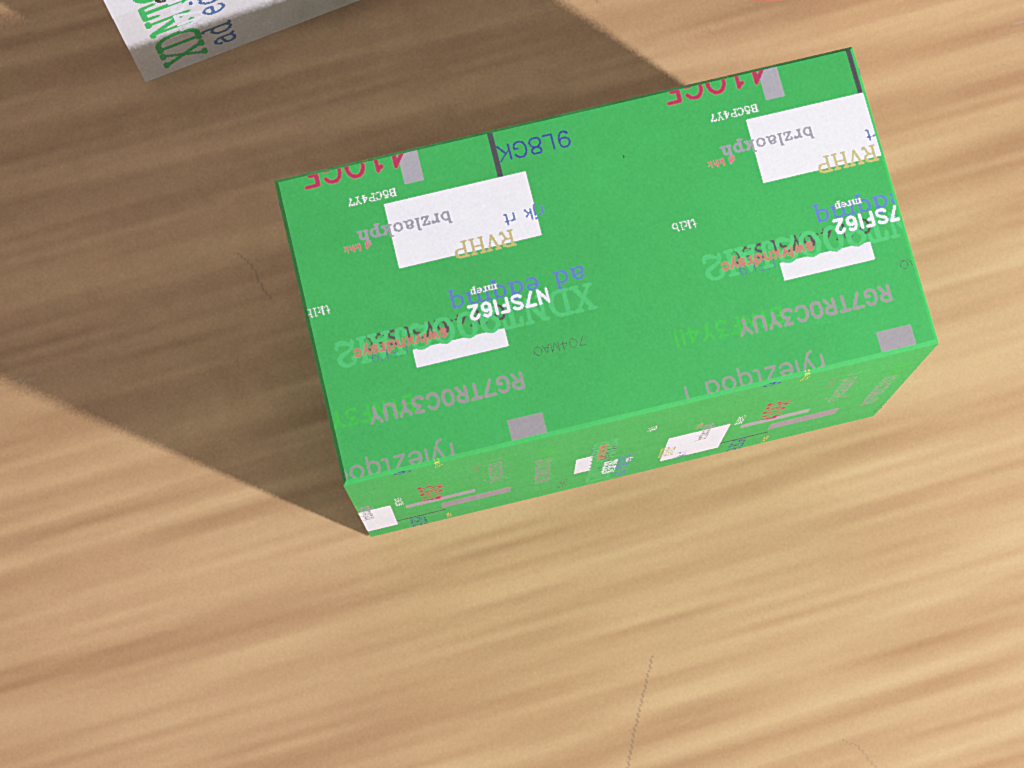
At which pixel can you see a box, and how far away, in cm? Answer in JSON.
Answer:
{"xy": [606, 290], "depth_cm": 40.6}

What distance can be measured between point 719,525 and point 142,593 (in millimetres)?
132

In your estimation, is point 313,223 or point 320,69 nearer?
point 313,223

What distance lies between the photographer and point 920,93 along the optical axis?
49.6 centimetres

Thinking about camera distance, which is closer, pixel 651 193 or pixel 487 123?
pixel 651 193

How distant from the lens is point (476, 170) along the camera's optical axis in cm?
41.1

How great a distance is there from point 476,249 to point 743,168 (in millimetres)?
55

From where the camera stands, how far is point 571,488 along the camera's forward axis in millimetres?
475

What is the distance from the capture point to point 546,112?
495 millimetres

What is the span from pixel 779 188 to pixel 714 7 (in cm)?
10.4

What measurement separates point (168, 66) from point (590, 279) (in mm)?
141

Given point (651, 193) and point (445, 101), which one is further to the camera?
point (445, 101)

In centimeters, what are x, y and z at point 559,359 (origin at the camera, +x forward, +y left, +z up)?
(40.4, -0.9, 0.5)

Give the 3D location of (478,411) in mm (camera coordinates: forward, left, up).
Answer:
(402, 6, -5)

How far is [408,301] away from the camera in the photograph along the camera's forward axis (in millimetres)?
406

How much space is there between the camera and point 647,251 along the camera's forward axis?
408mm

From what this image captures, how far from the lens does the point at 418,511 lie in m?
0.454

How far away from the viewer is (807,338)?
15.92 inches
